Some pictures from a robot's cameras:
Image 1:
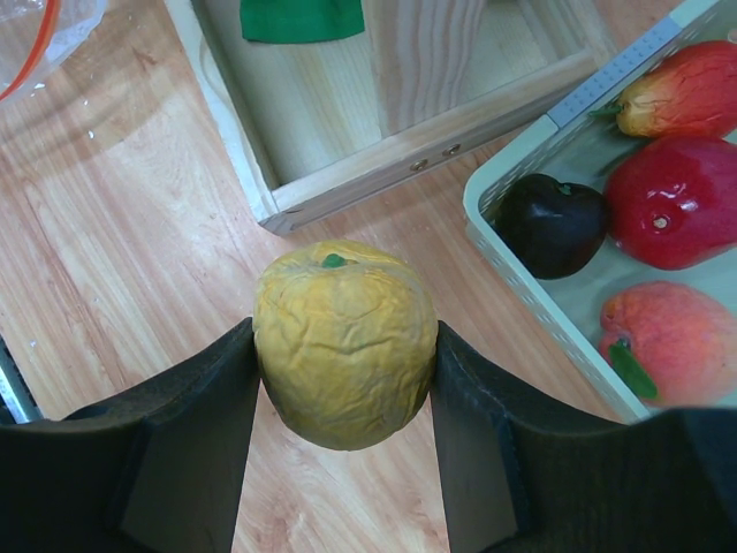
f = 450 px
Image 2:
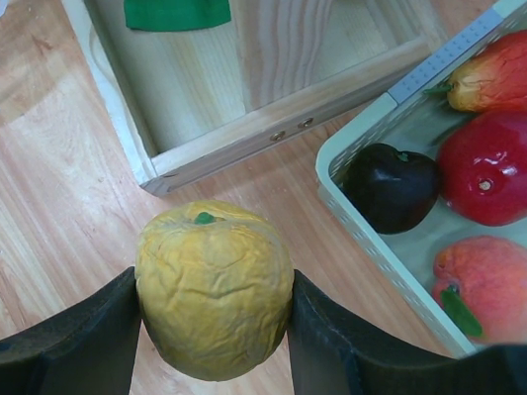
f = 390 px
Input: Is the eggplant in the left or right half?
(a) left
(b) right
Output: (b) right
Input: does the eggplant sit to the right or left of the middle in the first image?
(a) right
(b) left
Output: (a) right
